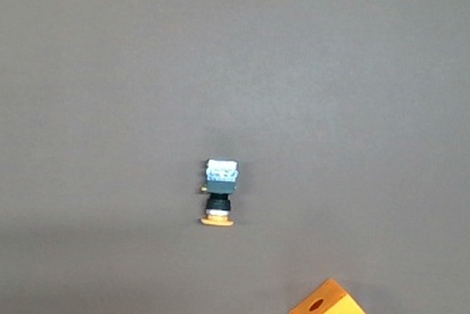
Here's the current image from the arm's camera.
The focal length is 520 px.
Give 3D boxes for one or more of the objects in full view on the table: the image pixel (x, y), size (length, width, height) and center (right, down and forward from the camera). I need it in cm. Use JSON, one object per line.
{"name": "small toy figure", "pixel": [221, 175], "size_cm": [7.5, 3.6, 2.7], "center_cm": [-2.0, 4.2, 61.9]}

